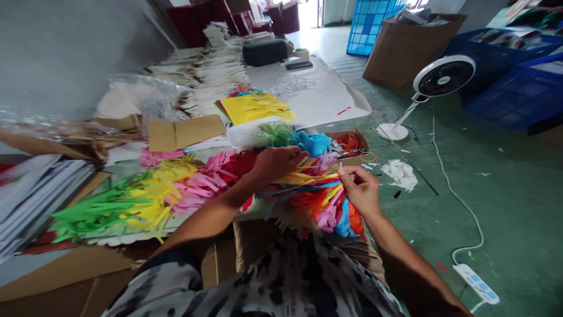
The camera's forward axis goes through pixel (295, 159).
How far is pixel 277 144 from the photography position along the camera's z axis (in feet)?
1.306

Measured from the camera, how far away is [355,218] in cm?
31.7

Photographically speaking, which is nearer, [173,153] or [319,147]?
[319,147]

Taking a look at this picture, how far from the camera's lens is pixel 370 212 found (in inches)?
10.85

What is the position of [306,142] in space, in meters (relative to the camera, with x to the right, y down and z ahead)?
(0.032, -0.066, 0.415)

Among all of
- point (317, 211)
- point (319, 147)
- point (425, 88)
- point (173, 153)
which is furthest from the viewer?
point (425, 88)

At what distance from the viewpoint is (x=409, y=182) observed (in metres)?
0.344

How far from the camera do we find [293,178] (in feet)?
1.056

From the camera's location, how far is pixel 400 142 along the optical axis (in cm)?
142.2

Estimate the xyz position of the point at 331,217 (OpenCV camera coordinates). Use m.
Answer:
(0.079, 0.169, 0.305)

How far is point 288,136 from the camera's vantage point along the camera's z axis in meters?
0.423

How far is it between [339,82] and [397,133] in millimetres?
1194

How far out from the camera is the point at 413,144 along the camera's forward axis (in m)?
1.408

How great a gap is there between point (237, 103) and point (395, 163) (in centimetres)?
55.9

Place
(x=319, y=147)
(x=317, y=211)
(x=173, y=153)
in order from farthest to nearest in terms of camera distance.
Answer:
(x=173, y=153) > (x=319, y=147) > (x=317, y=211)

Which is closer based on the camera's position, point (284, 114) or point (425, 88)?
point (284, 114)

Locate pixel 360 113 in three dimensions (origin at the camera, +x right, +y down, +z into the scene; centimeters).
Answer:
(25.1, -23.3, 53.3)

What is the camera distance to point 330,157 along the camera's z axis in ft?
1.328

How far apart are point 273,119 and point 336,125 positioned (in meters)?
1.330

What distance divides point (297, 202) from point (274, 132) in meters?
0.264

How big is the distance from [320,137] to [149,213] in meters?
0.559

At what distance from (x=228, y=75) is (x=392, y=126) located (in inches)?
66.19
